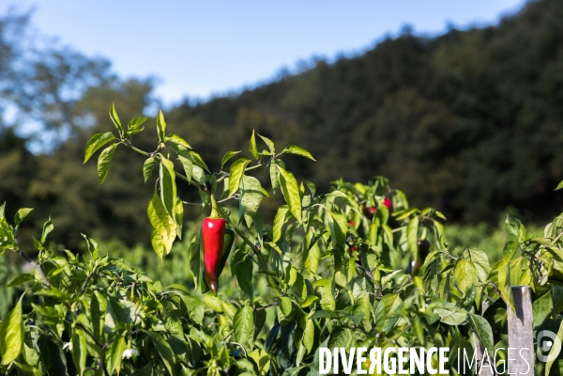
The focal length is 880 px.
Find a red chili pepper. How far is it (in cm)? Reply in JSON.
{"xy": [213, 243], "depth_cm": 104.4}
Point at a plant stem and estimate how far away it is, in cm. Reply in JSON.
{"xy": [245, 240], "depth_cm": 105.2}
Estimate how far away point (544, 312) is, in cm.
101.7
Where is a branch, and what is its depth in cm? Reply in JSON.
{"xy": [31, 262], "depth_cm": 95.5}
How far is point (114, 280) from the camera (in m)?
1.01
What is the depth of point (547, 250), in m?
1.04
